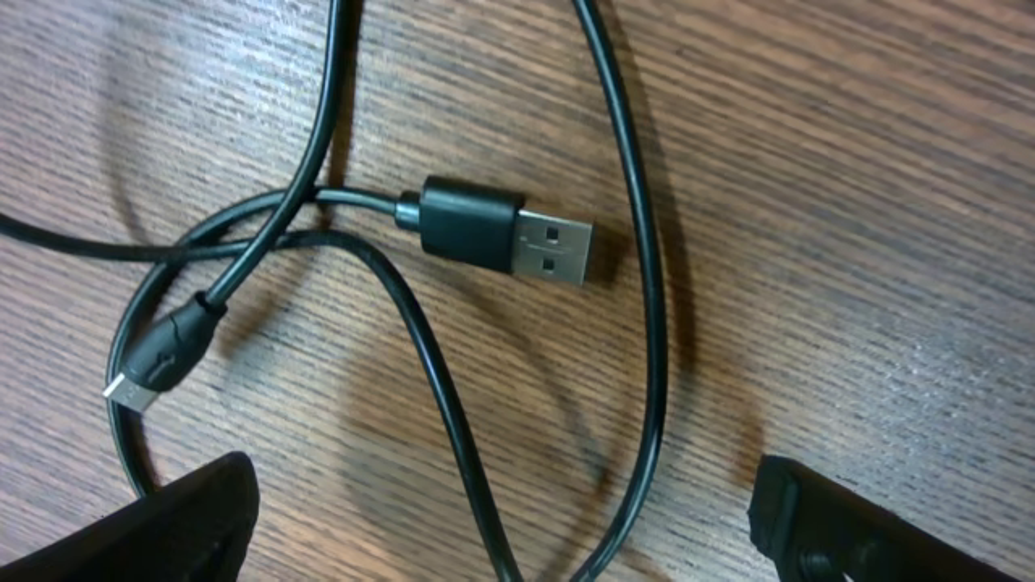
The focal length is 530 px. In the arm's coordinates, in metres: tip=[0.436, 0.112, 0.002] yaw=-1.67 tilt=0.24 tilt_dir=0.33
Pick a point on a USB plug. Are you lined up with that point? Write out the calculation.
USB plug: pixel (516, 235)
Spot straight below the gripper: (517, 448)
Error right in the image ≈ 0.001 m
Error up in the image ≈ 0.044 m
Image right, in the arm's axes = (cos(yaw), sin(yaw)) = (cos(-1.67), sin(-1.67)) = (-0.099, -0.995)
Image up, in the arm's axes = (-sin(yaw), cos(yaw)) = (0.995, -0.099)
Move = error right * image right + error up * image up = 0.001 * (-0.099, -0.995) + 0.044 * (0.995, -0.099) = (0.044, -0.005) m
New position = tip + move = (0.436, 0.112) + (0.044, -0.005) = (0.480, 0.107) m
Length of the move = sqrt(0.044^2 + (-0.005)^2) = 0.044 m
Lined up (within 0.02 m)? 0.044 >= 0.02, so no
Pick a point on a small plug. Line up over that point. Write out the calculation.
Small plug: pixel (162, 351)
Spot straight below the gripper: (517, 448)
Error right in the image ≈ -0.065 m
Error up in the image ≈ 0.022 m
Image right, in the arm's axes = (cos(yaw), sin(yaw)) = (cos(-1.67), sin(-1.67)) = (-0.099, -0.995)
Image up, in the arm's axes = (-sin(yaw), cos(yaw)) = (0.995, -0.099)
Move = error right * image right + error up * image up = -0.065 * (-0.099, -0.995) + 0.022 * (0.995, -0.099) = (0.028, 0.062) m
New position = tip + move = (0.436, 0.112) + (0.028, 0.062) = (0.464, 0.174) m
Length of the move = sqrt(0.028^2 + 0.062^2) = 0.068 m
Lined up to begin with (within 0.02 m)? 0.068 >= 0.02, so no
